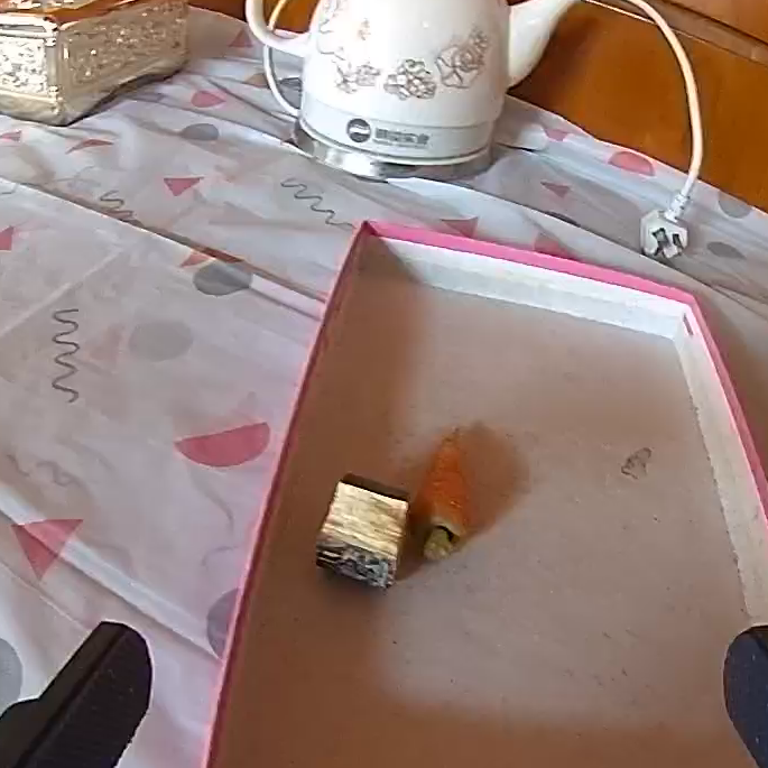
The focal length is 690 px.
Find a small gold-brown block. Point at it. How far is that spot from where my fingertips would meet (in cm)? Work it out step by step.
Where the fingertips would meet: pixel (434, 606), depth ≈ 13.1 cm
Small gold-brown block: pixel (363, 527), depth ≈ 20.9 cm
Ahead = object depth - fingertip depth = 20.9 - 13.1 = 7.8 cm
Right of the fingertips ≈ -2.2 cm
Down from the fingertips ≈ -0.4 cm
Total distance = sqrt(ahead^2 + right^2 + down^2) = sqrt(7.8^2 + (-2.2)^2 + (-0.4)^2) = 8.1 cm
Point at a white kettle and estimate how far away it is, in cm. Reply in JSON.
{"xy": [414, 52], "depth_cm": 39.7}
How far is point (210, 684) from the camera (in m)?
0.19
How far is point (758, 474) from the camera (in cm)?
26.4
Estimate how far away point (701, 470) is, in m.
0.30
